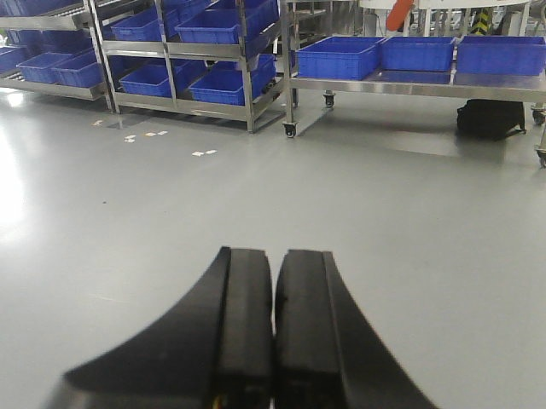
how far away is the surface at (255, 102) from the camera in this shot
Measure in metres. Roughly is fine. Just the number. 2.8
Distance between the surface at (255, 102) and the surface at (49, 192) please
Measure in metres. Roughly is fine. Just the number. 1.4
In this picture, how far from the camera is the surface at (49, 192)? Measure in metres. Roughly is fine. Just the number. 2.2
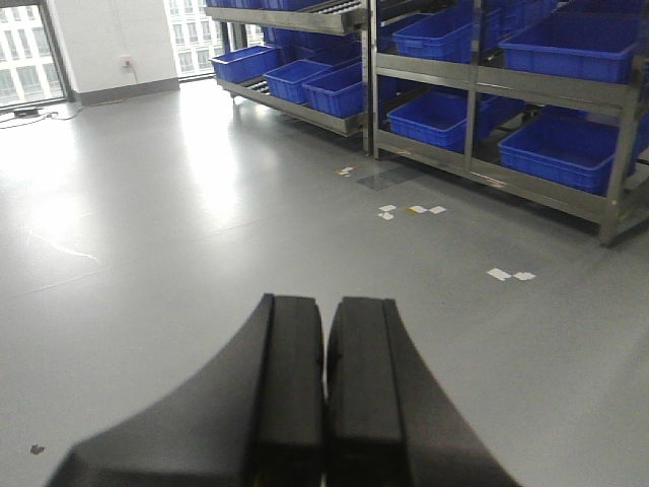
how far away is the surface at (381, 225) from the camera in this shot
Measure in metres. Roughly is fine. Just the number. 2.1
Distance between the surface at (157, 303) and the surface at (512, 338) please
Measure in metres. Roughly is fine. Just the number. 1.1
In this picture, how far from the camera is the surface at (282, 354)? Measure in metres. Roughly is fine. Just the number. 0.1
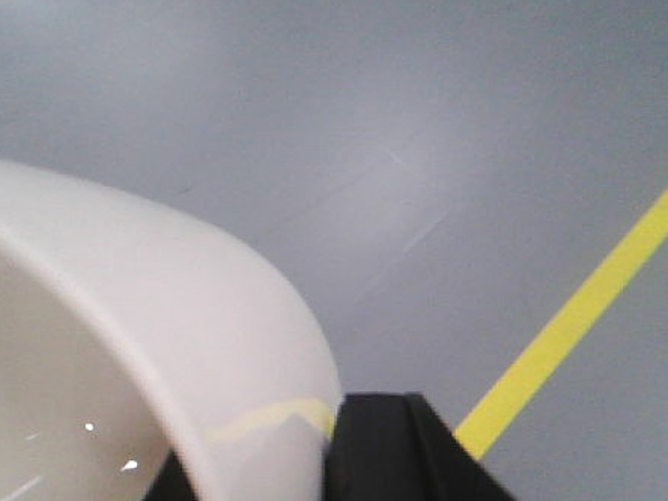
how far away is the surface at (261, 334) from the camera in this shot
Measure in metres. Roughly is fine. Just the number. 0.1
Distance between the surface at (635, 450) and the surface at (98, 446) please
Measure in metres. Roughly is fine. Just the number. 1.1
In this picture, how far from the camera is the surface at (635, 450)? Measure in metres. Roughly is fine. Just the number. 1.1
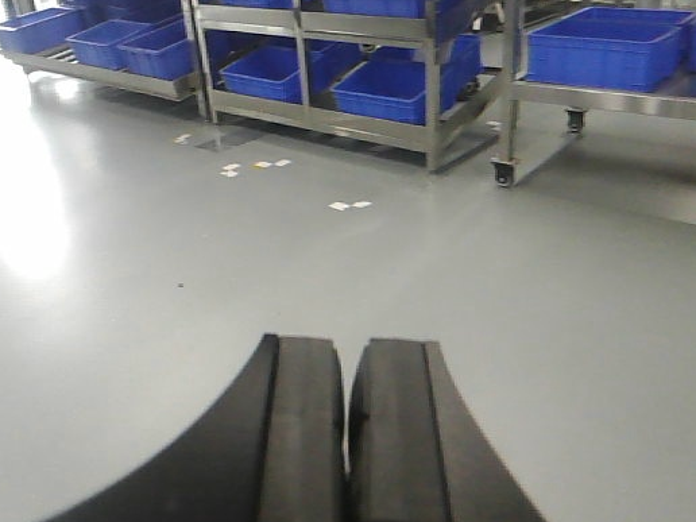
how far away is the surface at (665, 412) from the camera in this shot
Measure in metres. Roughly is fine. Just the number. 1.4
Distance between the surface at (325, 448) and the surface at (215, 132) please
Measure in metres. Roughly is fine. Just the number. 3.1
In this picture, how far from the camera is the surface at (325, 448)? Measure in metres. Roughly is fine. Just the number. 0.1
